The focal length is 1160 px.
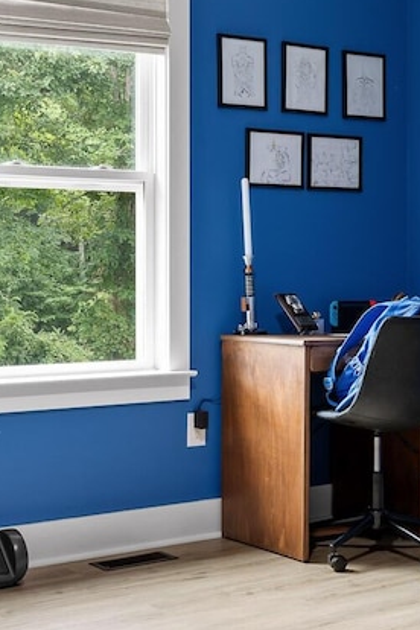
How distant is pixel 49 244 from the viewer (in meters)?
4.28

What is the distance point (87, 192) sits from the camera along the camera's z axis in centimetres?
435

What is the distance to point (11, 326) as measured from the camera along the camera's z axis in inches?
166

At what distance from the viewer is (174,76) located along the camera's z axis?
4.40 m

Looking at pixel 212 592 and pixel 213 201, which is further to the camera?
pixel 213 201

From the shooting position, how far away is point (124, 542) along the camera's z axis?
4350 mm

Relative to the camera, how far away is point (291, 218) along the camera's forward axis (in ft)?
15.6

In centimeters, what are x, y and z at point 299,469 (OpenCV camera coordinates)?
(31, 54, 412)

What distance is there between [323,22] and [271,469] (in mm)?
1888

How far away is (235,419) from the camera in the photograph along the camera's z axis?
4.48 meters

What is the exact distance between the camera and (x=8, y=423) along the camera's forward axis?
410 centimetres

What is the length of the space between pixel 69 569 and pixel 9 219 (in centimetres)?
124

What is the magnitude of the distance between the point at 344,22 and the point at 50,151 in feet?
4.81

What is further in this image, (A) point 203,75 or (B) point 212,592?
(A) point 203,75

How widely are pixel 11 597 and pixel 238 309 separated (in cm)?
147

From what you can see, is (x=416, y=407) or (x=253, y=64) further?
(x=253, y=64)

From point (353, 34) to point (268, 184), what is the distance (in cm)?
80

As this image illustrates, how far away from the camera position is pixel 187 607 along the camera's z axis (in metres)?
3.60

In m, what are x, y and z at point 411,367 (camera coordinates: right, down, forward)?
(0.67, 0.17, 3.86)

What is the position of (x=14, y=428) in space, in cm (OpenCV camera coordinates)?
(-68, 39, 412)

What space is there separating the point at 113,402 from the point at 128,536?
500 millimetres
